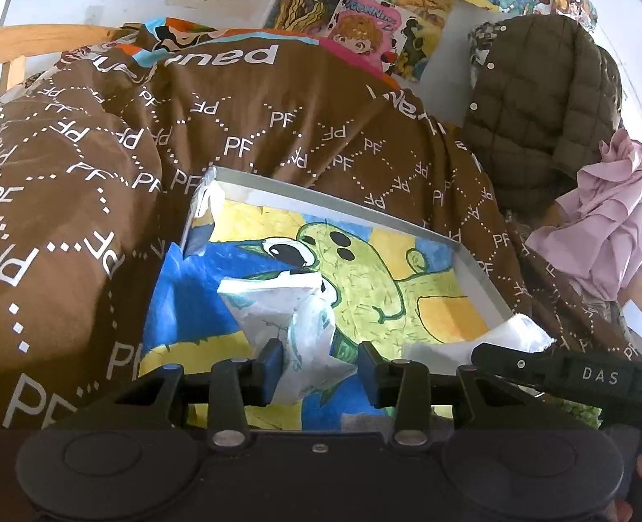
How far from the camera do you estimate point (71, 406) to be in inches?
3.66

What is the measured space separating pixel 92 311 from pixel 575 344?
1.814ft

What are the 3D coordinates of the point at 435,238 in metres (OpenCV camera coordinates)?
(0.162, -0.033, 0.418)

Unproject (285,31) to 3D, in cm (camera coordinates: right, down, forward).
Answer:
(-7.0, -46.6, 50.1)

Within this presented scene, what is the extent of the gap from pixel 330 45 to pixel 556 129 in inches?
23.10

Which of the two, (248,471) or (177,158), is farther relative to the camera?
(177,158)

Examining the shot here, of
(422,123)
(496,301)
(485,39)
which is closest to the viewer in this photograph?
(496,301)

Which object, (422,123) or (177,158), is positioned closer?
(177,158)

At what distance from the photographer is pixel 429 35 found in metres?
0.80

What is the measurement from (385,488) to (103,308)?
0.558 ft

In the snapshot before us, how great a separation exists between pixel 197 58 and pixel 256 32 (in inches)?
5.79

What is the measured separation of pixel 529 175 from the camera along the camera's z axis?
614mm

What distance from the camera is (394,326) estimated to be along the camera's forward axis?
0.915ft

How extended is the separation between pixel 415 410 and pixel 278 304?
9.5cm

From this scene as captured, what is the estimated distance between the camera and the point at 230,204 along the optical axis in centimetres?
31.0

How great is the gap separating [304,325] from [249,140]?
280mm

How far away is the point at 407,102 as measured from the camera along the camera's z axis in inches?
21.86

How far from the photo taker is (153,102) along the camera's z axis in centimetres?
32.3

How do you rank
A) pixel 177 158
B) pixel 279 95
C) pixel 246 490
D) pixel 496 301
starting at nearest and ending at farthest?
pixel 246 490 → pixel 177 158 → pixel 496 301 → pixel 279 95

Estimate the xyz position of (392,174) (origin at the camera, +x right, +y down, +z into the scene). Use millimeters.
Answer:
(109, -132, 455)

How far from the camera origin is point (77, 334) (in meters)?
0.12

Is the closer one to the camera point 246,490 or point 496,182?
point 246,490

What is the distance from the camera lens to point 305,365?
0.467 feet
